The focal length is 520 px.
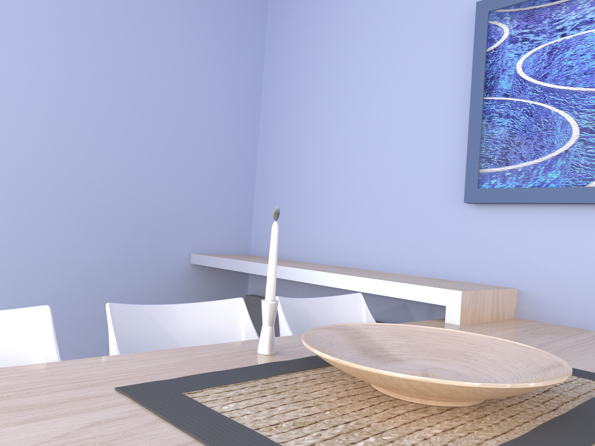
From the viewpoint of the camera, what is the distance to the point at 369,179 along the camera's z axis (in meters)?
2.78

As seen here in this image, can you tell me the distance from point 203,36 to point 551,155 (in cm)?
215

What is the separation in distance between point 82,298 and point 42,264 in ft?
0.91

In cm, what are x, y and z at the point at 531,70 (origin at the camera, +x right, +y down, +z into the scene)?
(96, -62, 210)

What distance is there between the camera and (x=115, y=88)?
2.82 metres

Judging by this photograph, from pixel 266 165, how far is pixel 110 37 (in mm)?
1204

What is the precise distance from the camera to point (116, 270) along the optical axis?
285 centimetres

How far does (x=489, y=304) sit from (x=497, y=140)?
0.70 meters

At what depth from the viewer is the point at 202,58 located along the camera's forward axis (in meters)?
3.19

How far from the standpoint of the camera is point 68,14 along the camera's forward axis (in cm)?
264

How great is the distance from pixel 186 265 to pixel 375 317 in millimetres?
1206

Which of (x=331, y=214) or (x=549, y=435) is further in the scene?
(x=331, y=214)

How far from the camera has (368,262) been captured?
2.75 m

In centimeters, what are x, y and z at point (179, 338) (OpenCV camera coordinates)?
(-35, 34, 151)

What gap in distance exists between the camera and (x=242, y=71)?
3398 mm

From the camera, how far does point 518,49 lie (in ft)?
7.05

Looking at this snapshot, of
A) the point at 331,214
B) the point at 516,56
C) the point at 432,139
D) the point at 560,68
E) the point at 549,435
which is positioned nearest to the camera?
the point at 549,435

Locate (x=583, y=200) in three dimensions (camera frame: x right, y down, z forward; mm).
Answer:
(1069, -84, 1925)

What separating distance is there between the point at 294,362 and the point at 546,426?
0.51 metres

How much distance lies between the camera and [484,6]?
7.46 ft

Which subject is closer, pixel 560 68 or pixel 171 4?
pixel 560 68

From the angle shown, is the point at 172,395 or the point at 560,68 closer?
the point at 172,395

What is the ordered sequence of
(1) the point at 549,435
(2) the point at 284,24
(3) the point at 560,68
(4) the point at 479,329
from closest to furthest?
(1) the point at 549,435 < (4) the point at 479,329 < (3) the point at 560,68 < (2) the point at 284,24
